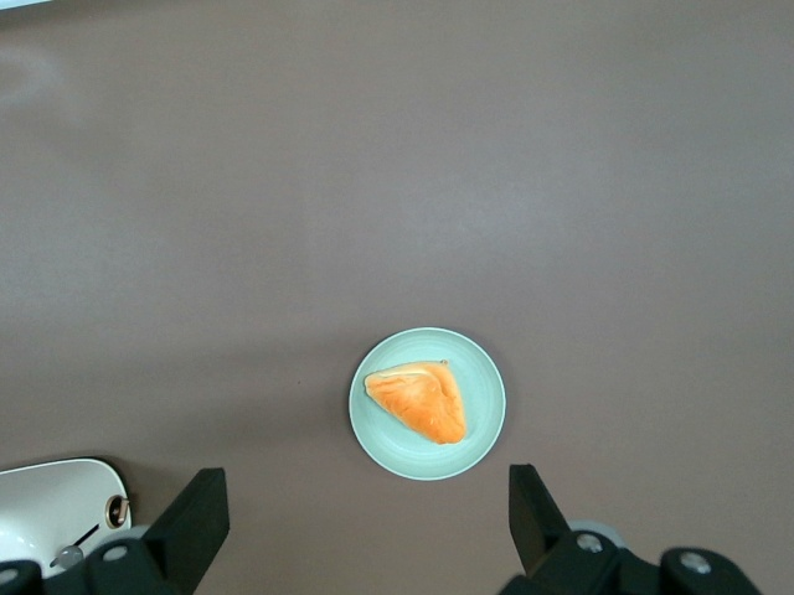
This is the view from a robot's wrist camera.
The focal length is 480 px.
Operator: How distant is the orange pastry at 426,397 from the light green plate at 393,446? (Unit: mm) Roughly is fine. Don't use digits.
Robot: ninety millimetres
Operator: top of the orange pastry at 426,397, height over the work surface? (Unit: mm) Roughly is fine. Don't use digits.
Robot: forty-one millimetres
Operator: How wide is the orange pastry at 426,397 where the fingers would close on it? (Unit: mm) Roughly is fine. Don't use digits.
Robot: one hundred millimetres
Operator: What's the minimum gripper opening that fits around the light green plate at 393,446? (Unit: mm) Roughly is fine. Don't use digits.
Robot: two hundred three millimetres
